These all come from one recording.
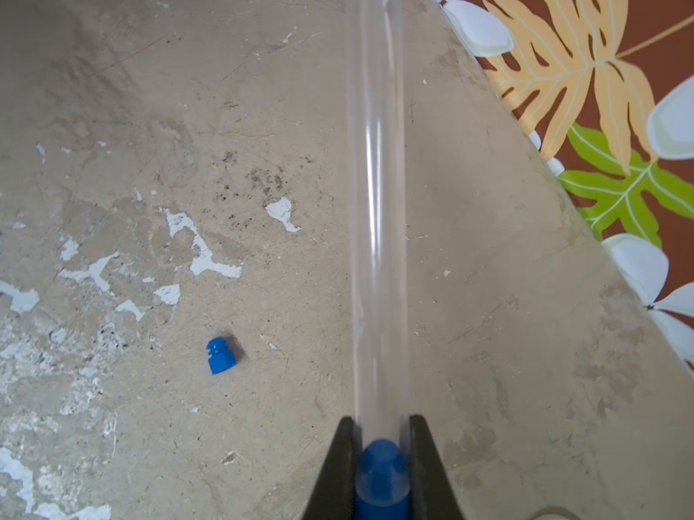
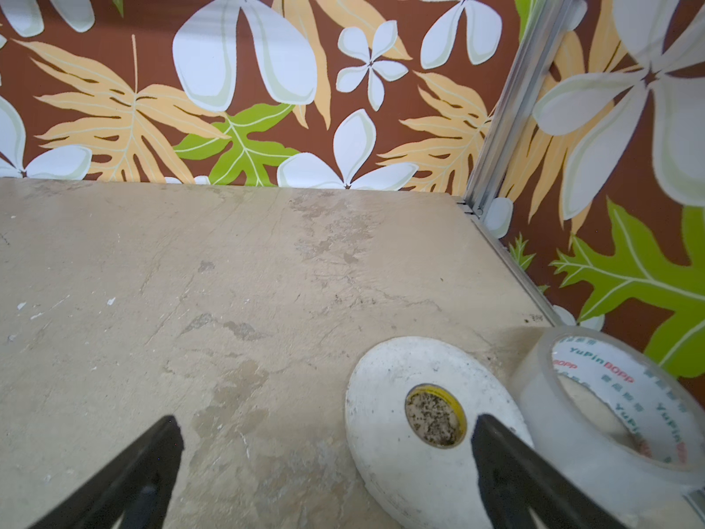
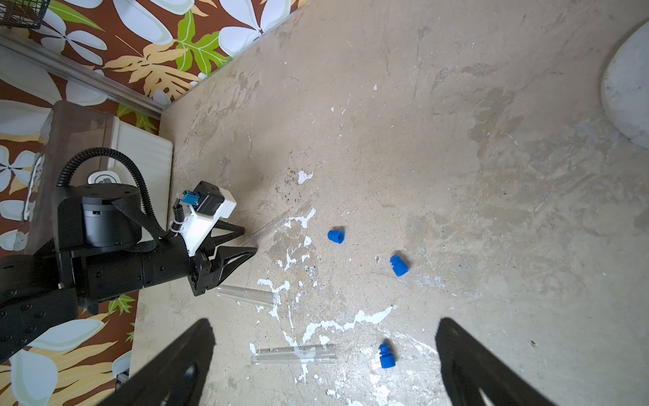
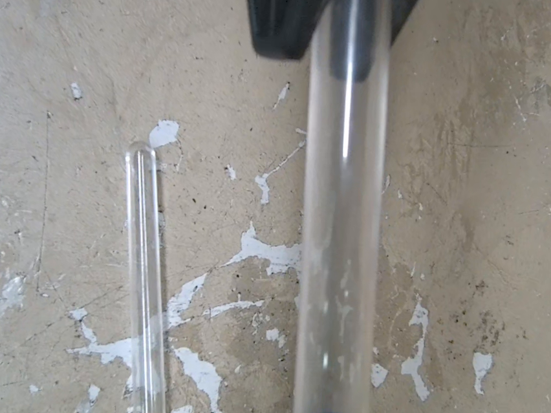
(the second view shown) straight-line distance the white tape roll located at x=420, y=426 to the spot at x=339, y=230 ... 233 millimetres
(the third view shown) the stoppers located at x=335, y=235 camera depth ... 309 millimetres
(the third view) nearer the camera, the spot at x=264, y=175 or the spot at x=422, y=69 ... the spot at x=422, y=69
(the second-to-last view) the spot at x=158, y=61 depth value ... 598 millimetres
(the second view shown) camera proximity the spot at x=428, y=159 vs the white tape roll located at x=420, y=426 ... the white tape roll located at x=420, y=426
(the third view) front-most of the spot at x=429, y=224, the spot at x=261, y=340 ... the spot at x=429, y=224
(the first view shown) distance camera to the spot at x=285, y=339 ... 242 millimetres
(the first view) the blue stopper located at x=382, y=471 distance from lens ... 79 millimetres
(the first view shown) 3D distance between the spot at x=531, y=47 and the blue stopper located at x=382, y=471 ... 465 millimetres
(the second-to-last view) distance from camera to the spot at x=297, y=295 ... 341 millimetres
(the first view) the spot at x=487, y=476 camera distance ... 263 millimetres
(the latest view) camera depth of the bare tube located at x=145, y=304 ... 223 millimetres
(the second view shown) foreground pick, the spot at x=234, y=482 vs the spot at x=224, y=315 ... the spot at x=234, y=482
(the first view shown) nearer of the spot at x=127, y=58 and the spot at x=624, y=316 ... the spot at x=127, y=58
